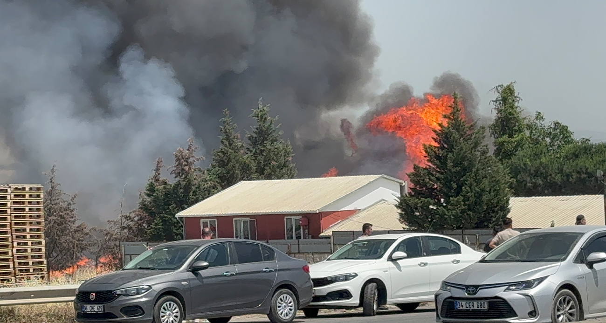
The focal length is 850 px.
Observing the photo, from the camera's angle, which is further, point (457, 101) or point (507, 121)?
point (507, 121)

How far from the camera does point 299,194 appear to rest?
187 feet

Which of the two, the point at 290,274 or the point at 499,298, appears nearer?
the point at 499,298

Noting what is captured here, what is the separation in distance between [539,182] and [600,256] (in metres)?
62.2

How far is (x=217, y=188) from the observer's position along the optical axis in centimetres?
7225

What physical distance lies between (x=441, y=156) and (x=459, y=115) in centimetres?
247

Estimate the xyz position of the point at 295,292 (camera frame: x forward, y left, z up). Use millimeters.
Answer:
(14922, 127, -2308)

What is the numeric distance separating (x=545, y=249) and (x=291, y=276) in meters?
4.78

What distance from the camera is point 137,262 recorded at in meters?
14.2

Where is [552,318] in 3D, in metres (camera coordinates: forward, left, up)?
(10.71, -3.15, -1.98)

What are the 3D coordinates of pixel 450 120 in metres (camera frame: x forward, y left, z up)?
(44.72, -7.79, 2.14)

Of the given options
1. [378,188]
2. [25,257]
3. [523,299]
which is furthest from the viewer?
[378,188]

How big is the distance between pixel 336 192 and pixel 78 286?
41.3 m

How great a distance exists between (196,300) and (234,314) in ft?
2.76

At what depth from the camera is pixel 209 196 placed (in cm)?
6938

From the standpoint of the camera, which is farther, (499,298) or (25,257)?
(25,257)

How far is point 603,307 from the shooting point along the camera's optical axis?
36.9 ft

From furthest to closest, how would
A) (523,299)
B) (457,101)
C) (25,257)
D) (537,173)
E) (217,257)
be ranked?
(537,173) > (457,101) > (25,257) > (217,257) > (523,299)

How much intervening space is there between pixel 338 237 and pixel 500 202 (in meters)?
12.8

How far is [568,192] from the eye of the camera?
69875mm

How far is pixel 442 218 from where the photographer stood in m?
42.7

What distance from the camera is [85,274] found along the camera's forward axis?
23.5 meters

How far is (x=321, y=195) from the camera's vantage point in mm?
55375
